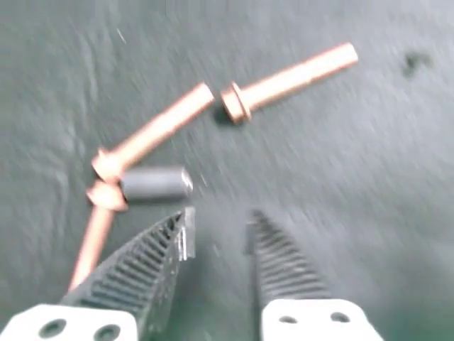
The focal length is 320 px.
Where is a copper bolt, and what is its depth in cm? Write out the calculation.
Location: (240, 101)
Edge pixels: (226, 109), (348, 43)
Size in the image = √((348 - 226)² + (109 - 43)²) = 139 px
Physical size ≈ 6.8 cm
Distance = focal length · physical size / size in the image = 320 · 6.8 / 139 = 15.7 cm
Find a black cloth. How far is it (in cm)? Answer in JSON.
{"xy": [345, 161], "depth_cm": 16.0}
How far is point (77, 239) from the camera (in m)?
0.174
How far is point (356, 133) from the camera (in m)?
0.160
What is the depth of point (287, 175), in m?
0.163
